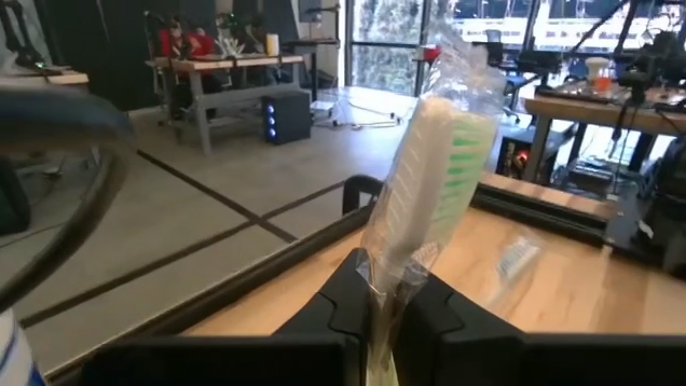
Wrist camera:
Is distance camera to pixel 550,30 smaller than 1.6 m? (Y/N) N
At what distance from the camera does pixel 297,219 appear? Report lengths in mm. 2246 mm
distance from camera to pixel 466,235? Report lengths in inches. 21.2 in
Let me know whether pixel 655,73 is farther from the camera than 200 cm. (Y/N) N
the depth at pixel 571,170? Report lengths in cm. 235.2 cm
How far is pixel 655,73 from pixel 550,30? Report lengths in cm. 275.3 cm
